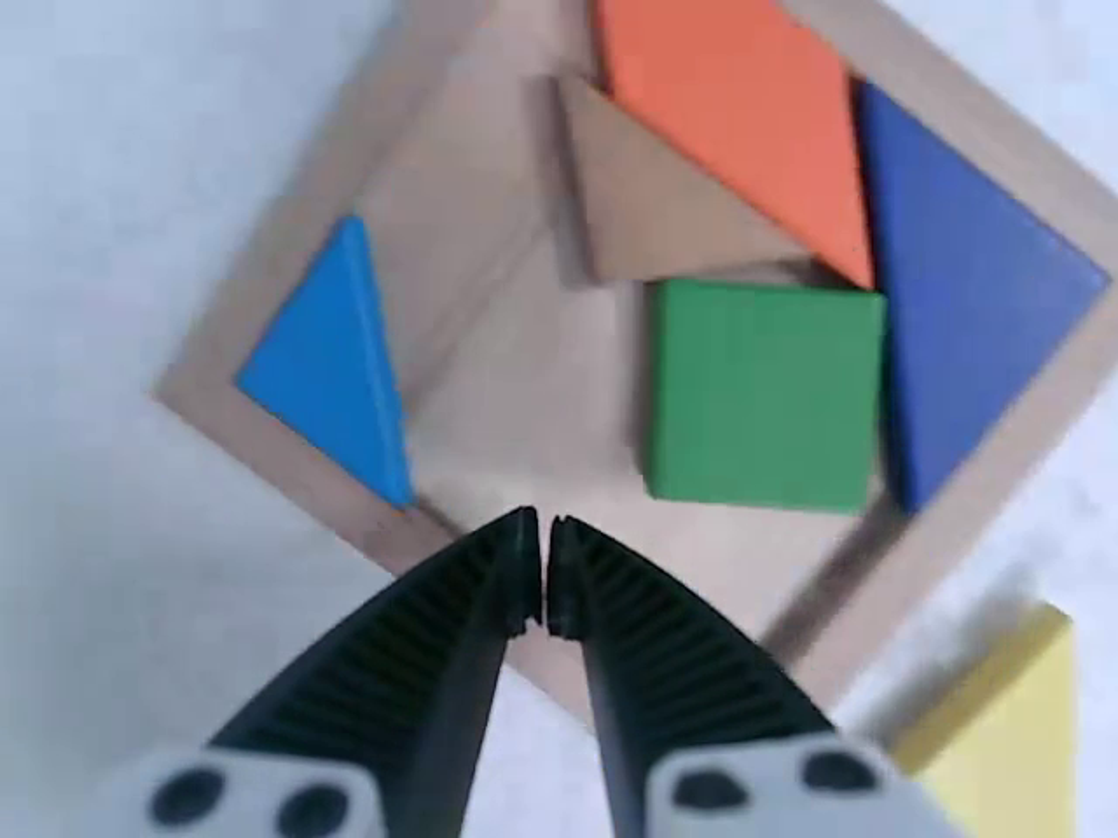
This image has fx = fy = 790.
Would a ruler show the green square as wider than 8 cm? Format: JSON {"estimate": false}
Kindly provide the distance between the square wooden tray seen at 474,262 and the light blue triangle seen at 334,358. Answer in cm. Format: JSON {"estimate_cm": 2.8}
Work out how far the dark blue triangle seen at 970,297 is from the camera's viewpoint. Answer in cm. Format: JSON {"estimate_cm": 12.3}
